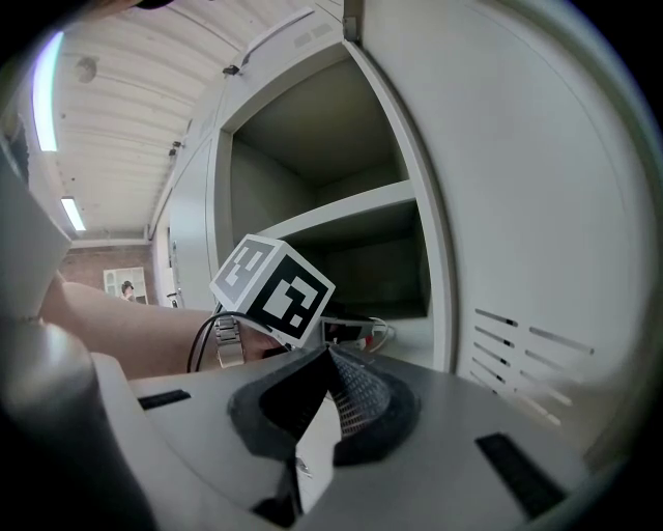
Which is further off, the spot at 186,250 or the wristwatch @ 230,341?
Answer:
The spot at 186,250 lies farther out.
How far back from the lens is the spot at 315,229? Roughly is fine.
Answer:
I'd say 207 mm.
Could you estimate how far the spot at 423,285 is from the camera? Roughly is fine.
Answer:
It's about 338 mm away.
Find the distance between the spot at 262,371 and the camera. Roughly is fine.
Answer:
It's about 64 mm away.
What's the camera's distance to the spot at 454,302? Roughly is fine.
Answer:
Around 82 mm.
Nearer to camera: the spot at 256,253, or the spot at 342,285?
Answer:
The spot at 256,253, it seems.
